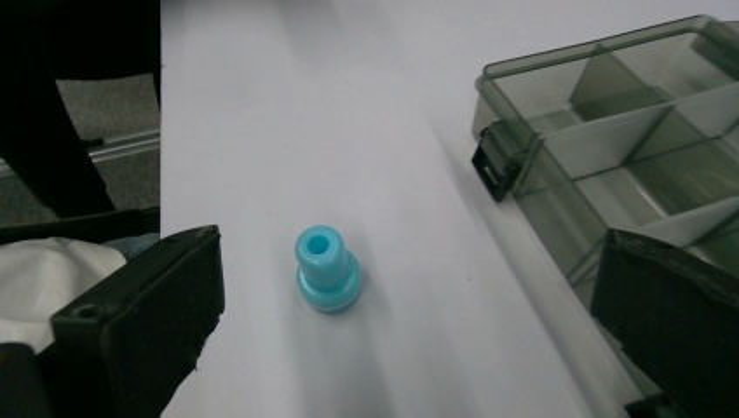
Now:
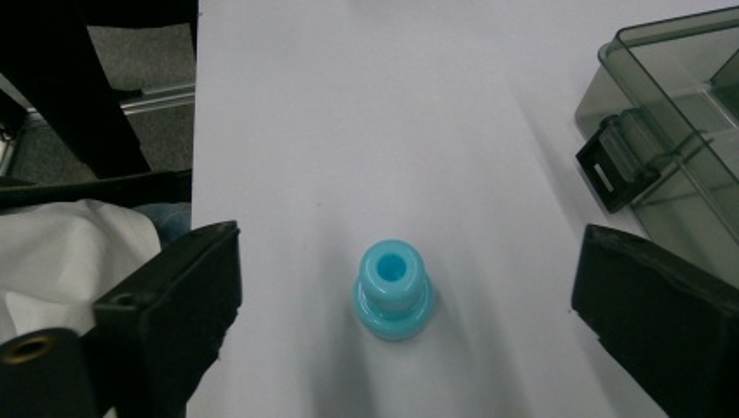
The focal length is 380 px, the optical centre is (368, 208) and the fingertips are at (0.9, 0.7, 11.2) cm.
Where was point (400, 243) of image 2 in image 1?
[326, 227]
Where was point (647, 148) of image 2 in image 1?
[509, 149]
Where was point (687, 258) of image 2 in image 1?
[556, 235]
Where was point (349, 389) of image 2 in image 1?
[298, 354]
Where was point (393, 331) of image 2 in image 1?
[327, 301]
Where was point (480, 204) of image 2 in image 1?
[399, 203]
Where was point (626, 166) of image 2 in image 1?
[499, 163]
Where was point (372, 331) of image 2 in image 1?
[313, 305]
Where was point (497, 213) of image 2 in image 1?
[413, 209]
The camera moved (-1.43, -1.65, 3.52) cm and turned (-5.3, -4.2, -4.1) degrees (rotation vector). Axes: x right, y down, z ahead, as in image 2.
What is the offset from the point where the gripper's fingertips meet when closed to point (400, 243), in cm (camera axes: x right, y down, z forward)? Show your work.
Match in image 1: (326, 227)
Lens distortion: small
With the camera's turn undone = (326, 227) rotated by (5.3, 4.2, 4.1) degrees = (354, 190)
Parallax in y = 190 - 243 = -53 px
Pixels from centre = 190 - 208 = -18 px
Depth = (focal length · move down - pixels from centre · move ahead) / parallax = (380 · (-1.65) - (-18) · 3.52) / (-53) = (-627 - (-63.36)) / (-53) = -563.64 / (-53) = 10.6 cm
Right of the camera = (x - centre x) · depth / focal length = (400 - 368) · 10.6 / 380 = 0.9 cm
Down from the camera = (y - centre y) · depth / focal length = (243 - 208) · 10.6 / 380 = 1.0 cm
Offset = (right, down, depth) - fingertips = (0.9, 1.0, 10.6) - (0.9, 0.7, 11.2) = (0.0, 0.3, -0.6) cm
Between the fingers? yes
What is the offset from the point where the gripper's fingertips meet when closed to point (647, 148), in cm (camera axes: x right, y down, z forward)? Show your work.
Match in image 1: (509, 149)
Lens distortion: small
With the camera's turn undone = (509, 149) rotated by (5.3, 4.2, 4.1) degrees = (550, 122)
Parallax in x = 550 - 647 = -97 px
Pixels from centre = 550 - 368 = 182 px
Depth = (focal length · move right - pixels from centre · move ahead) / parallax = (380 · (-1.43) - 182 · 3.52) / (-97) = (-543.4 - 640.64) / (-97) = -1184.04 / (-97) = 12.2 cm
Right of the camera = (x - centre x) · depth / focal length = (647 - 368) · 12.2 / 380 = 9.0 cm
Down from the camera = (y - centre y) · depth / focal length = (148 - 208) · 12.2 / 380 = -1.9 cm
Offset = (right, down, depth) - fingertips = (9.0, -1.9, 12.2) - (0.9, 0.7, 11.2) = (8.1, -2.6, 1.0) cm
Between the fingers? no
